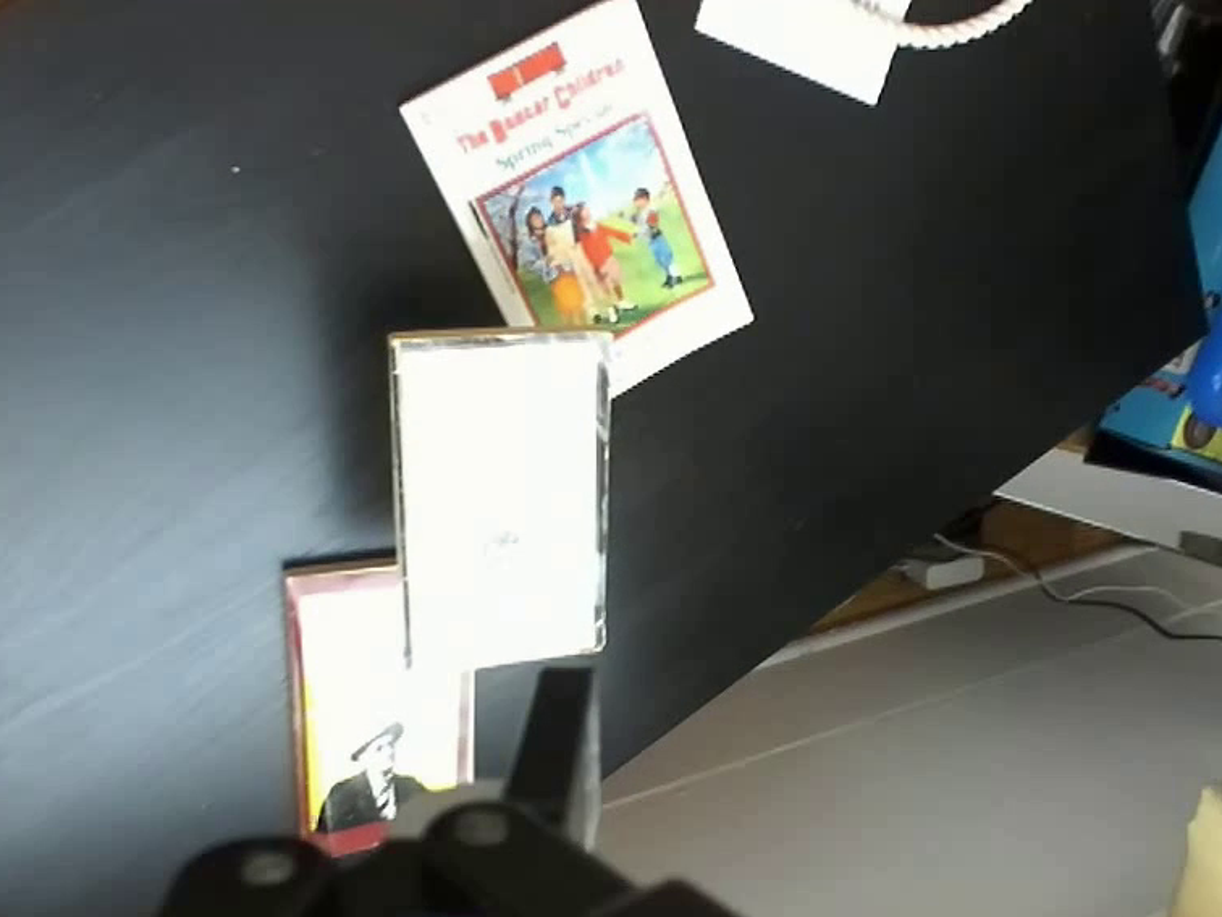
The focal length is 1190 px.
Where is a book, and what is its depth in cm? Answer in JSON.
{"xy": [547, 131], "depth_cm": 62.9}
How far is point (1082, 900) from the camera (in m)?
1.048
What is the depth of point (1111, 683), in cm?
136.2
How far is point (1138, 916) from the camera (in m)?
1.025
